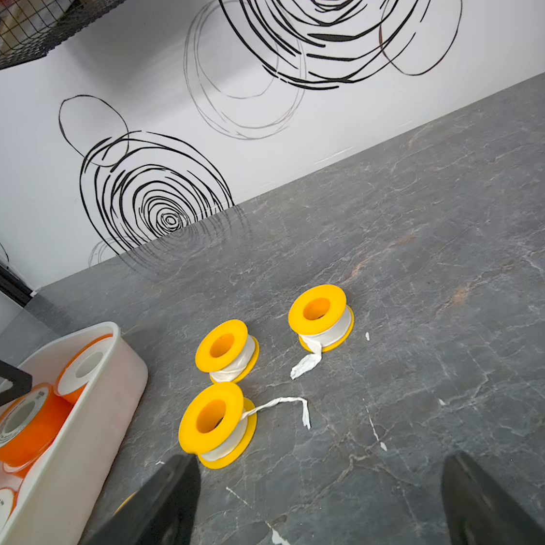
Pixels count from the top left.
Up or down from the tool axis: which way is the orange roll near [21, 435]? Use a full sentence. For pointing at the orange roll near [21, 435], the required vertical shift in the gripper's own frame is down.
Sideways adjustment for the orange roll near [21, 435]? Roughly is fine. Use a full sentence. The left/right gap between the gripper fingers and the orange roll near [21, 435] measures 28 cm to the left.
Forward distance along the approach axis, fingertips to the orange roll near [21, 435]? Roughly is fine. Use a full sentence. The remaining forward travel before the fingers are even with the orange roll near [21, 435] is 15 cm.
